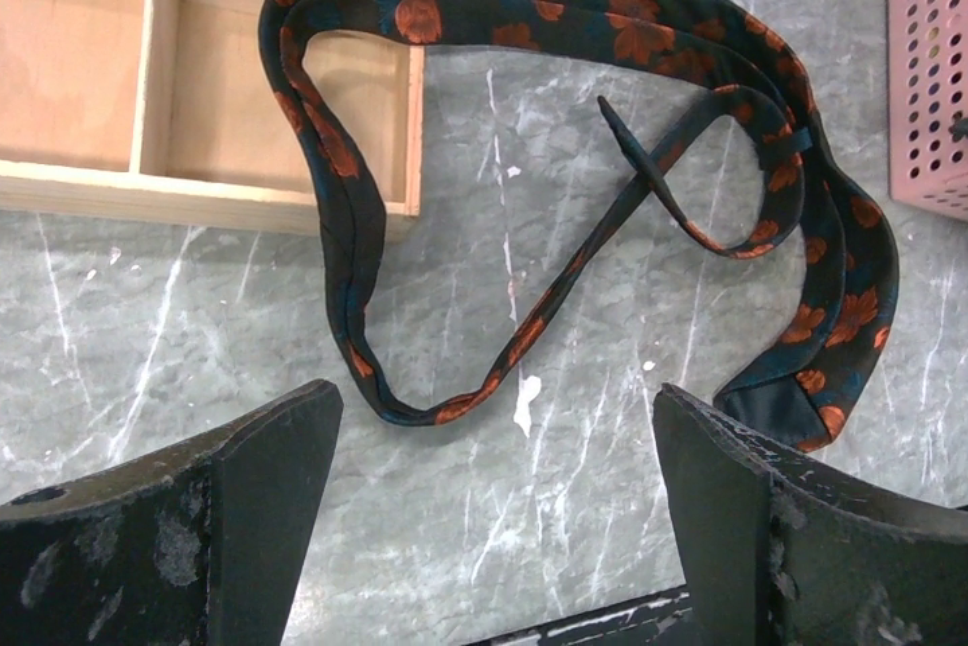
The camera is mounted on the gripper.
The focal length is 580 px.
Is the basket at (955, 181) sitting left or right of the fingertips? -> right
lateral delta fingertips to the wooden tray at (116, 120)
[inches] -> left 7.1
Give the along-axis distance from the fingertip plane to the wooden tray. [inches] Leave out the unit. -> 6.3
